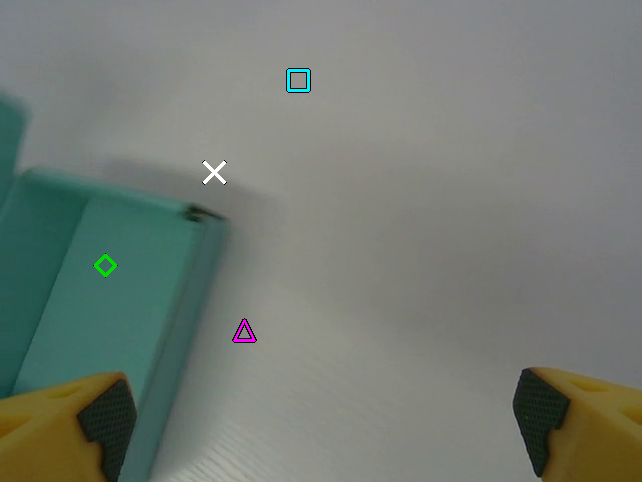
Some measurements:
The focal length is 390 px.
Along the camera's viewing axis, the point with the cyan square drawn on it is 25 centimetres out.
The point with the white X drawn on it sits 24 centimetres from the camera.
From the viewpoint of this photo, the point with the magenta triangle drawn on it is 21 centimetres away.
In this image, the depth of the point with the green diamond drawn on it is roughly 24 centimetres.
